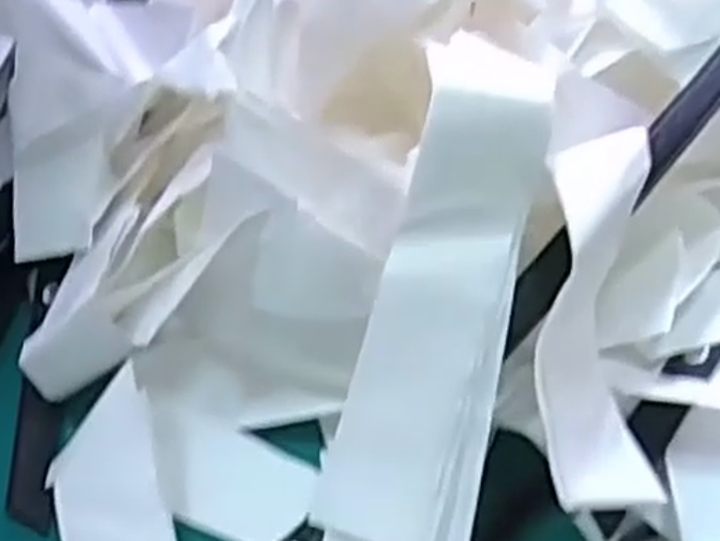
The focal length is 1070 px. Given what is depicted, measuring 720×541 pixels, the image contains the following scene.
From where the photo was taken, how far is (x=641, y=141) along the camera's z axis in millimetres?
461

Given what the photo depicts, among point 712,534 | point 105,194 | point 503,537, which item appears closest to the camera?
point 712,534

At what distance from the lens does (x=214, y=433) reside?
0.479m

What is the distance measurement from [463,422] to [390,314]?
0.171 feet

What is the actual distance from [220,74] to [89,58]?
0.065 metres

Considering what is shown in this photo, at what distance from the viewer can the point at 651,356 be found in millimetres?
481

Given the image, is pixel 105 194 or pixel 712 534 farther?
pixel 105 194

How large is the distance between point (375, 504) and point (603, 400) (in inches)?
3.89

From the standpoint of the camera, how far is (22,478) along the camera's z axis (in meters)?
0.461

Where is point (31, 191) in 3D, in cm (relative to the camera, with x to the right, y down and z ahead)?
(-16.5, -4.0, 52.5)

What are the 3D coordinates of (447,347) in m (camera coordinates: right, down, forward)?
(0.035, 0.031, 0.433)

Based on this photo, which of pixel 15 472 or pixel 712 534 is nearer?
pixel 712 534

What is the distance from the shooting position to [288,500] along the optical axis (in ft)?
1.549

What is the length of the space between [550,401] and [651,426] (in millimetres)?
81

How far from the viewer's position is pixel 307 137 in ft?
1.476

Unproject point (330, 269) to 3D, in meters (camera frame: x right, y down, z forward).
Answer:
(-0.012, -0.001, 0.444)

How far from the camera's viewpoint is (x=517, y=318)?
0.440 metres

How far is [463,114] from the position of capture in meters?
0.431

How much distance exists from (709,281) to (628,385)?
0.304 ft

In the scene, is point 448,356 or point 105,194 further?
point 105,194

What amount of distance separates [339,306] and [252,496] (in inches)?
3.77

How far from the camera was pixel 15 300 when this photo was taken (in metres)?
0.522

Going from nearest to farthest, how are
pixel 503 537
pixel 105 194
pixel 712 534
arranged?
pixel 712 534, pixel 503 537, pixel 105 194
